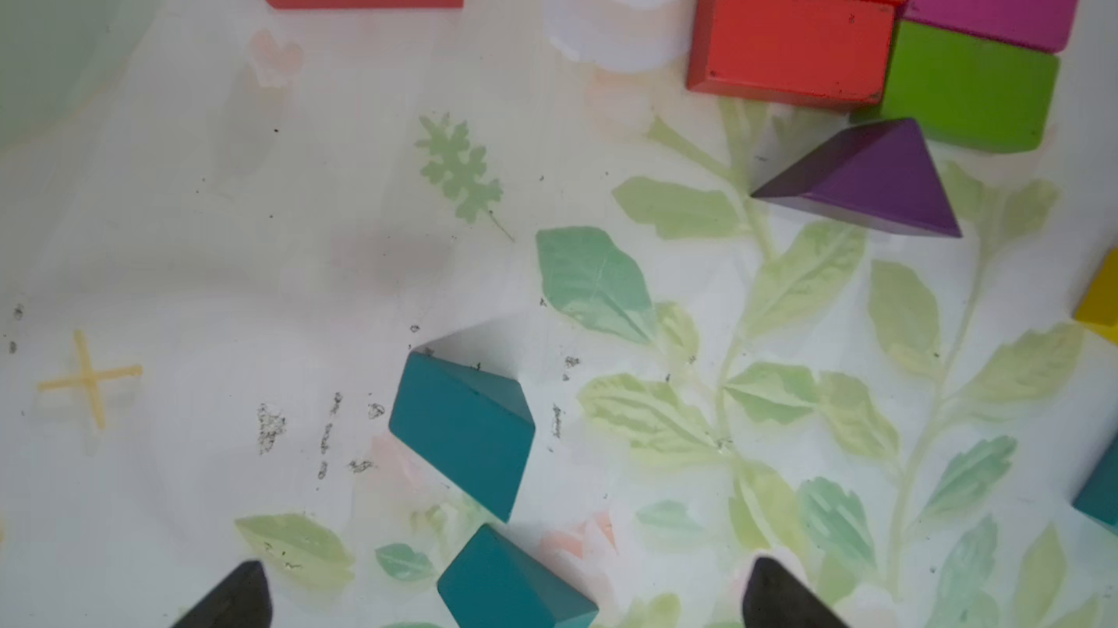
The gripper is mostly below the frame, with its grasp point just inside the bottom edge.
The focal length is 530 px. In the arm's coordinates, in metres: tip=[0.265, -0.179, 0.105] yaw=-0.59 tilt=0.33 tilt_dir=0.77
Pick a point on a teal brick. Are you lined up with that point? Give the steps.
Teal brick: at (515, 608)
Going straight down, the gripper lands at: (500, 448)
Gap right in the image ≈ 0.006 m
Gap up in the image ≈ -0.062 m
Image right, in the arm's axes = (cos(yaw), sin(yaw)) = (cos(-0.59), sin(-0.59)) = (0.831, -0.556)
Image up, in the arm's axes = (-sin(yaw), cos(yaw)) = (0.556, 0.831)
Move = gap right * image right + gap up * image up = 0.006 * (0.831, -0.556) + (-0.062) * (0.556, 0.831) = (-0.029, -0.055) m
Target = tip + move = (0.265, -0.179) + (-0.029, -0.055) = (0.236, -0.234) m
Length of the move = sqrt((-0.029)^2 + (-0.055)^2) = 0.062 m
Lined up (within 0.02 m)? 0.062 >= 0.02, so no
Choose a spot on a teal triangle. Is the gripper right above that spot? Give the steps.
Teal triangle: at (462, 431)
Going straight down, the gripper lands at: (500, 448)
Gap right in the image ≈ -0.011 m
Gap up in the image ≈ 0.000 m
Image right, in the arm's axes = (cos(yaw), sin(yaw)) = (cos(-0.59), sin(-0.59)) = (0.831, -0.556)
Image up, in the arm's axes = (-sin(yaw), cos(yaw)) = (0.556, 0.831)
Move = gap right * image right + gap up * image up = -0.011 * (0.831, -0.556) + 0.000 * (0.556, 0.831) = (-0.009, 0.006) m
Target = tip + move = (0.265, -0.179) + (-0.009, 0.006) = (0.256, -0.173) m
Length of the move = sqrt((-0.009)^2 + 0.006^2) = 0.011 m
Lined up (within 0.02 m)? 0.011 < 0.02, so yes
